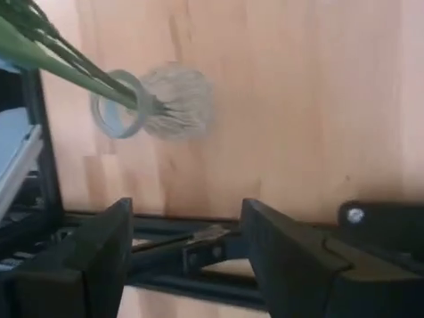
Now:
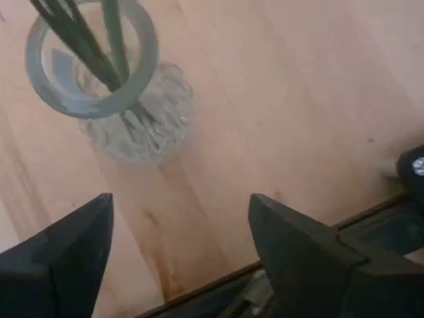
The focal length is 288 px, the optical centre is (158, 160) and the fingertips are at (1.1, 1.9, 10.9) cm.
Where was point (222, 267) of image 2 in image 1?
[205, 211]
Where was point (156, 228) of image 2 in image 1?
[173, 172]
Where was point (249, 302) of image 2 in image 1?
[193, 237]
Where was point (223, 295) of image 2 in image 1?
[192, 226]
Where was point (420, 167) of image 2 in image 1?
[351, 215]
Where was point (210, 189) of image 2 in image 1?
[215, 163]
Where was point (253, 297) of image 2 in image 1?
[197, 235]
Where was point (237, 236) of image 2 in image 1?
[221, 198]
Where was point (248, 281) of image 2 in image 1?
[208, 226]
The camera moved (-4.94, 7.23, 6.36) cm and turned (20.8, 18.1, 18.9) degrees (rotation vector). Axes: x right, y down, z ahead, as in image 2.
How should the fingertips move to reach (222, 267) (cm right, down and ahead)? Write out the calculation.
In image 1: (205, 211)
Lens distortion: small
Corrected for the turn = (205, 211) rotated by (-20.8, -18.1, -18.9) degrees = (149, 324)
Shift in x = 149 - 222 = -73 px
Pixels from centre = 149 - 158 = -9 px
Depth = (focal length * move right - pixels from centre * move ahead) / shift = (288 * (-4.94) - (-9) * 6.36) / (-73) = (-1422.72 - (-57.24)) / (-73) = -1365.48 / (-73) = 18.7 cm
Right of the camera = (x - centre x) * depth / focal length = (222 - 158) * 18.7 / 288 = 4.2 cm
Down from the camera = (y - centre y) * depth / focal length = (267 - 160) * 18.7 / 288 = 6.9 cm
From the fingertips = (right, down, depth) - fingertips = (4.2, 6.9, 18.7) - (1.1, 1.9, 10.9) = (3.1, 5.0, 7.8) cm
Would the fingertips close on that exact spot? no
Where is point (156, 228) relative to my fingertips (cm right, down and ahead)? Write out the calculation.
In image 1: (173, 172)
Lens distortion: small
Corrected for the turn = (173, 172) rotated by (-20.8, -18.1, -18.9) degrees = (101, 294)
Shift in y = 294 - 228 = 66 px
Pixels from centre = 294 - 160 = 134 px
Depth = (focal length * move down - pixels from centre * move ahead) / shift = (288 * 7.23 - 134 * 6.36) / 66 = (2082.24 - 852.24) / 66 = 1230 / 66 = 18.6 cm
Right of the camera = (x - centre x) * depth / focal length = (156 - 158) * 18.6 / 288 = -0.1 cm
Down from the camera = (y - centre y) * depth / focal length = (228 - 160) * 18.6 / 288 = 4.4 cm
From the fingertips = (right, down, depth) - fingertips = (-0.1, 4.4, 18.6) - (1.1, 1.9, 10.9) = (-1.2, 2.5, 7.7) cm
Would the fingertips close on that exact spot? no
